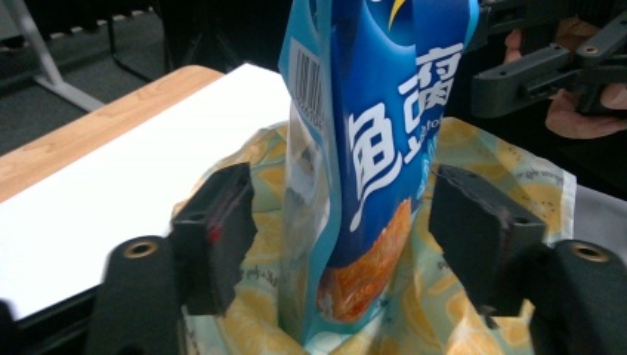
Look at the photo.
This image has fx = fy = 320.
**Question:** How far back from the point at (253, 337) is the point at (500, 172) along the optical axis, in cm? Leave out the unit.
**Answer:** 10.8

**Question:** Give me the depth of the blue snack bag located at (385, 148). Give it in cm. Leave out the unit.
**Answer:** 12.4

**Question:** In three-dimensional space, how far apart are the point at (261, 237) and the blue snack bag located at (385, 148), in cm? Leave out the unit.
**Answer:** 11.6

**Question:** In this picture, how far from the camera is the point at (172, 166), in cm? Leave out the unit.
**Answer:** 30.1

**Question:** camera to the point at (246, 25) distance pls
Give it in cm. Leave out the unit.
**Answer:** 136.4

